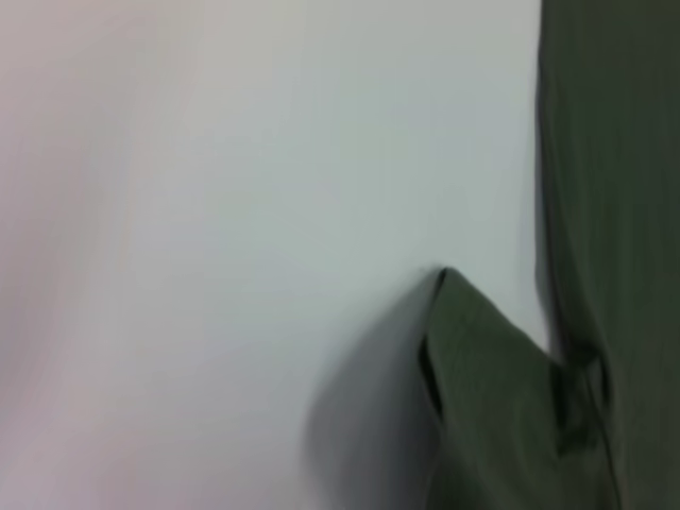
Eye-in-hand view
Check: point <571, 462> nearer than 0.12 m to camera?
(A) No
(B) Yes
(A) No
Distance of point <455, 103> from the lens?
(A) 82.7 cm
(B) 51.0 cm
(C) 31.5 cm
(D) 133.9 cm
(C) 31.5 cm
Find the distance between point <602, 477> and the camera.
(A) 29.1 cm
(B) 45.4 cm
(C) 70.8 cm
(A) 29.1 cm
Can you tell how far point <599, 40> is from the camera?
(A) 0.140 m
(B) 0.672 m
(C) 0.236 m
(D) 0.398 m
(D) 0.398 m
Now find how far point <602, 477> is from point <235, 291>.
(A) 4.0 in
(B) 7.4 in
(B) 7.4 in
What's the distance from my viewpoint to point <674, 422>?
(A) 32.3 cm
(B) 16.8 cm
(A) 32.3 cm
